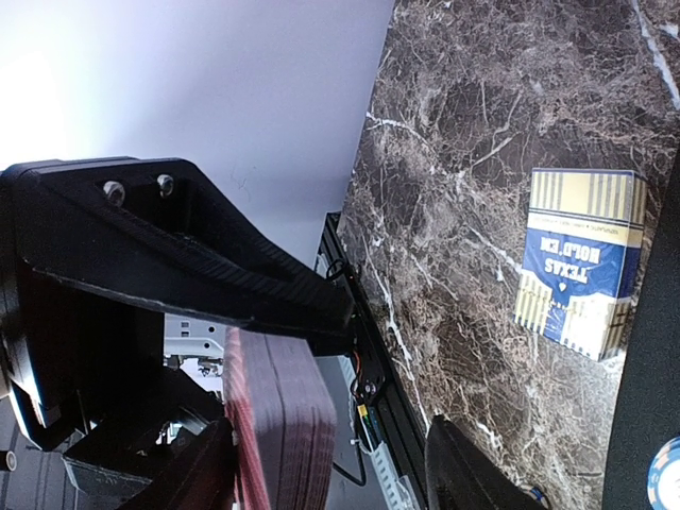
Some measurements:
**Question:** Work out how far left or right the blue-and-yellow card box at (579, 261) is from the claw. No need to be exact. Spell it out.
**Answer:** Twelve centimetres right

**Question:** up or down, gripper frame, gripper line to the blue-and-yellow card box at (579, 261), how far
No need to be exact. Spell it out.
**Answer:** Two centimetres up

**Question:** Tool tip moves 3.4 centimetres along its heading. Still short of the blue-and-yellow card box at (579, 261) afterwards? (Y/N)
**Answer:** Y

